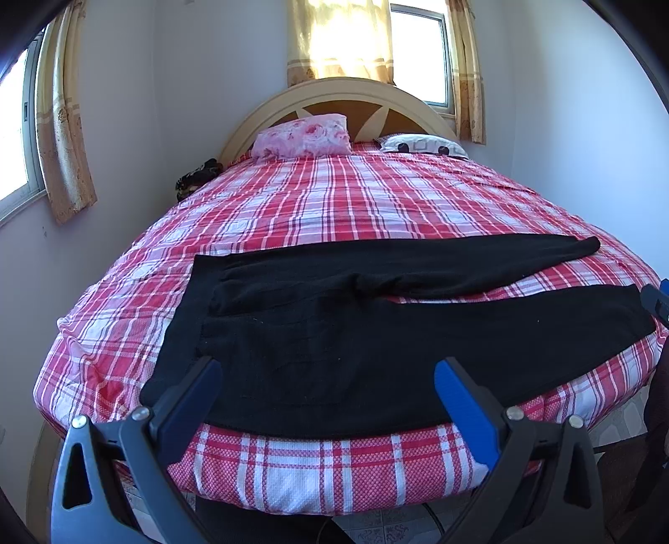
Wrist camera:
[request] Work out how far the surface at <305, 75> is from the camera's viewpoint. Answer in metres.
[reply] Looks like 1.364 metres.
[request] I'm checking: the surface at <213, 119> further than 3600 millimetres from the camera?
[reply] no
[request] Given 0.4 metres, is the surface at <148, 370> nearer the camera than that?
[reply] yes
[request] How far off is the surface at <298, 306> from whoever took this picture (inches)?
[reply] Roughly 11.8 inches from the viewpoint.
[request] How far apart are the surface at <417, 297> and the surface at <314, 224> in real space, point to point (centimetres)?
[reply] 27.6 centimetres or so.
